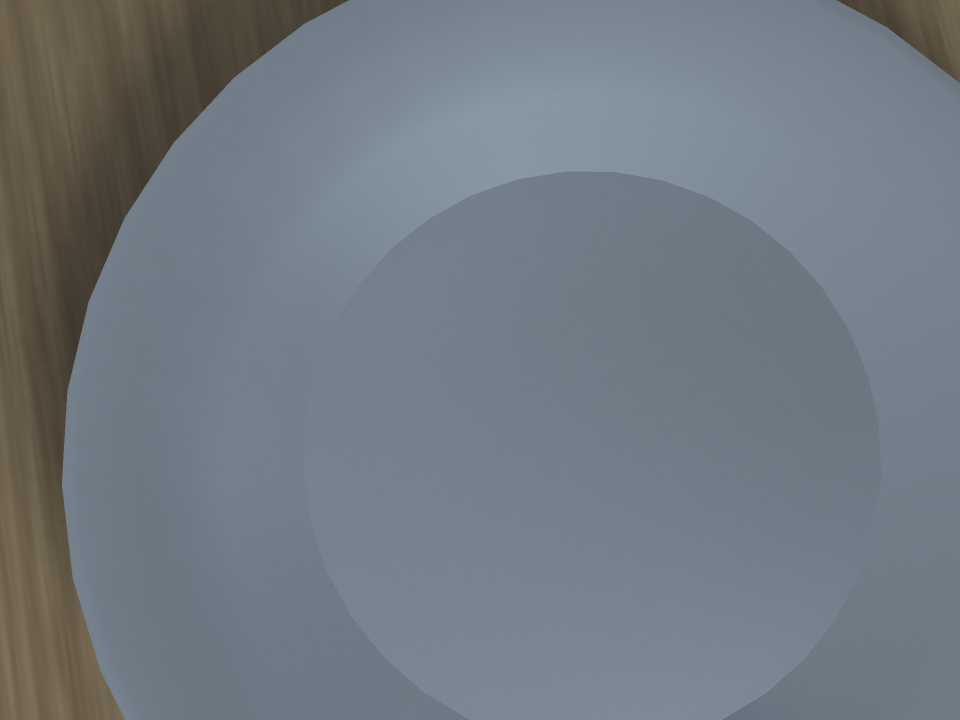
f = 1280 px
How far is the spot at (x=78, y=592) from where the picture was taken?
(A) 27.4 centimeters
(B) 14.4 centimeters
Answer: A
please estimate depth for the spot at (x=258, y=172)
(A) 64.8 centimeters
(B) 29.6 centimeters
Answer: B
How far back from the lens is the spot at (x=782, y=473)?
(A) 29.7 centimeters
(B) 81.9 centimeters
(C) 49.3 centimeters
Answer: A
